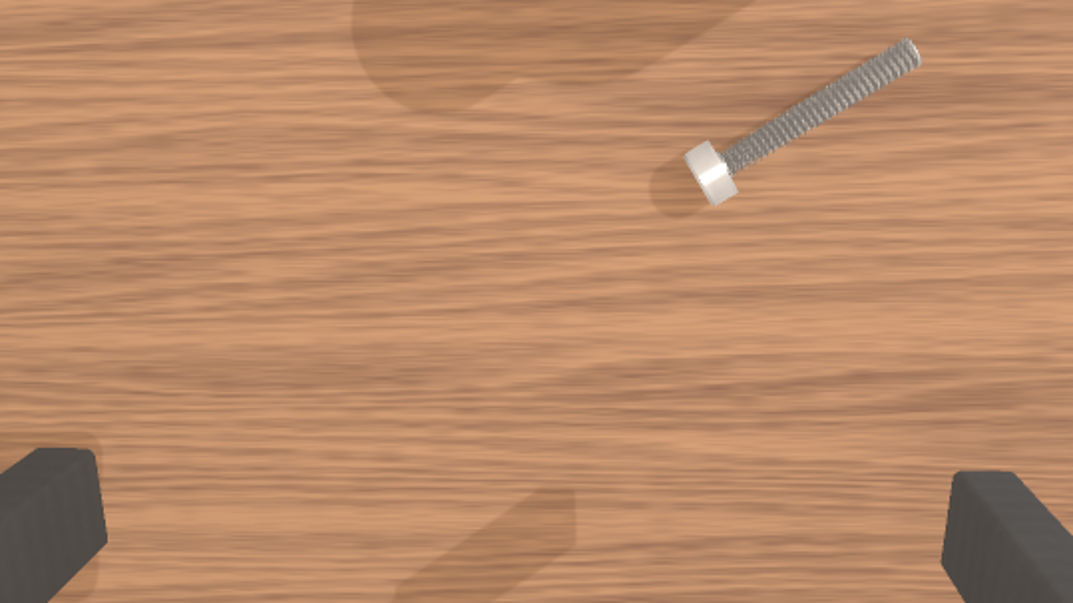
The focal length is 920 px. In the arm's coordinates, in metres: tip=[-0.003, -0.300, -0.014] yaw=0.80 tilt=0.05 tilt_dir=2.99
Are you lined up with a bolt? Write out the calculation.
Bolt: at (797, 120)
Going straight down, the gripper lands at: (568, 337)
Offset right in the picture ≈ 0.042 m
Offset up in the picture ≈ 0.045 m
Picture right, in the arm's axes = (cos(yaw), sin(yaw)) = (cos(0.80), sin(0.80)) = (0.697, 0.717)
Picture up, in the arm's axes = (-sin(yaw), cos(yaw)) = (-0.717, 0.697)
Move = offset right × picture right + offset up × picture up = 0.042 × (0.697, 0.717) + 0.045 × (-0.717, 0.697) = (-0.003, 0.061) m
New position = tip + move = (-0.003, -0.300) + (-0.003, 0.061) = (-0.006, -0.239) m
Length of the move = √((-0.003)² + 0.061²) = 0.061 m
Lined up (within 0.02 m)? 0.061 ≥ 0.02, so no
